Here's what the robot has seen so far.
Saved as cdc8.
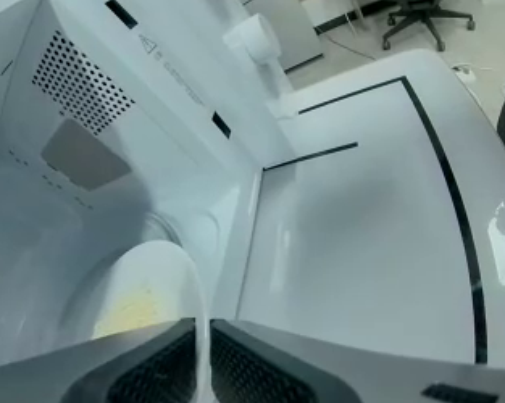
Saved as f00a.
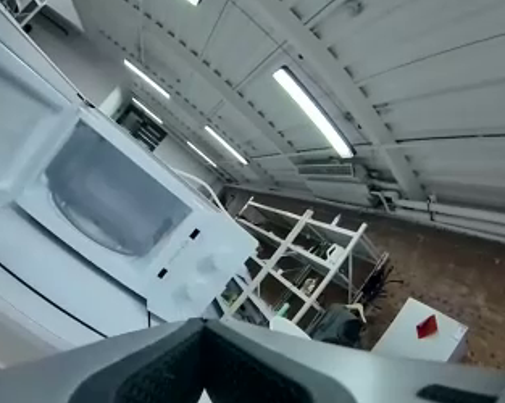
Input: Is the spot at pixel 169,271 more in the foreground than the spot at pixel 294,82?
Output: Yes.
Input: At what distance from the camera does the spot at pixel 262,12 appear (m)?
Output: 1.847
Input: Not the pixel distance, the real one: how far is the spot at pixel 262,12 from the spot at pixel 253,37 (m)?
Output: 0.659
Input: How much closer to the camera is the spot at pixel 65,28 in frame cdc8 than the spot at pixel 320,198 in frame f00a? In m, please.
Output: 4.179
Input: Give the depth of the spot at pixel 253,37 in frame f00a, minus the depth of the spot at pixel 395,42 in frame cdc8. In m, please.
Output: 1.062
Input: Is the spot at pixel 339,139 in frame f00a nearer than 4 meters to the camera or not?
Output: Yes.
